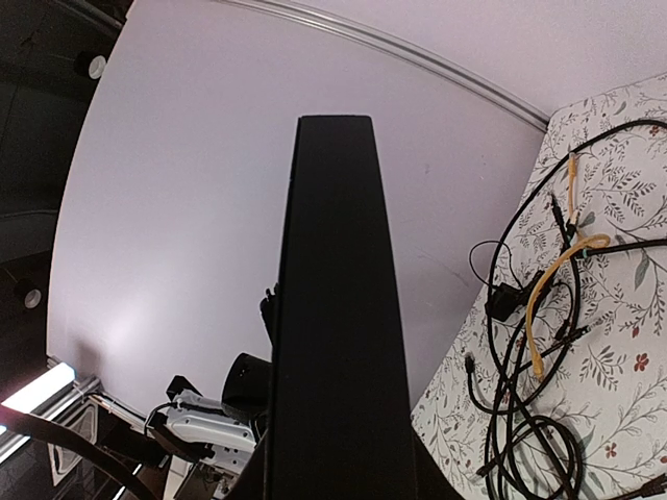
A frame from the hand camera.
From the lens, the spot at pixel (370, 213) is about 0.086 m away.
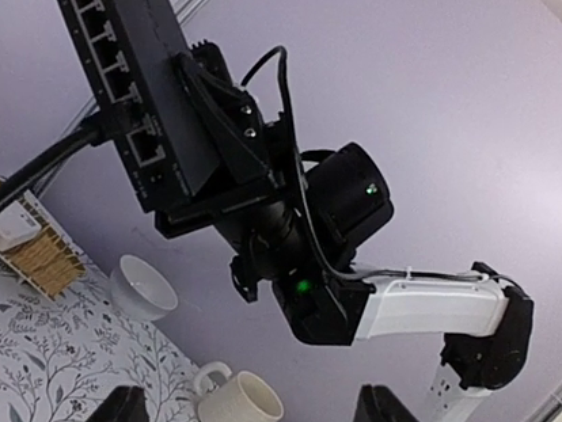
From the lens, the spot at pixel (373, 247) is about 0.788 m away.
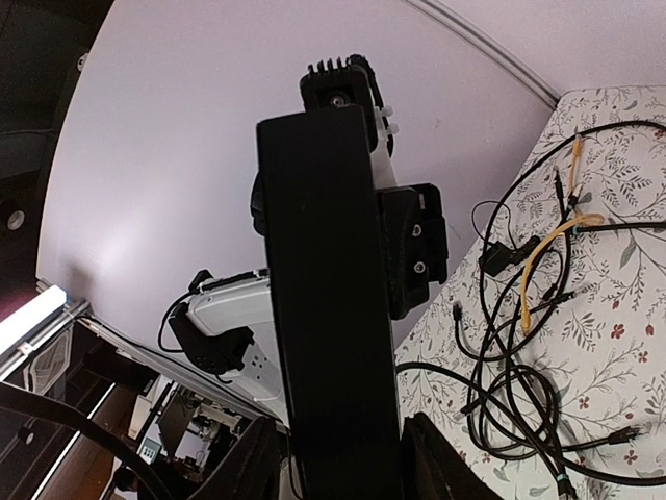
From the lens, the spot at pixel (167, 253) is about 0.738 m away.
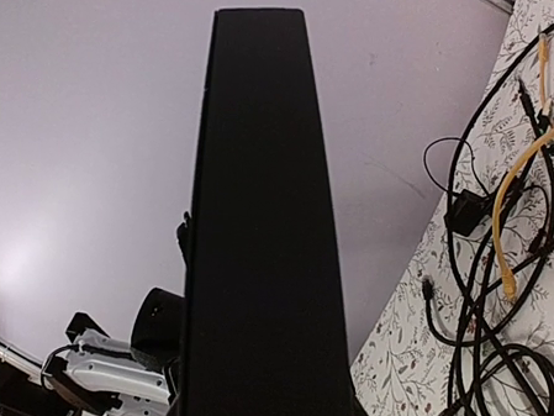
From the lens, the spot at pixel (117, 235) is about 0.705 m away.
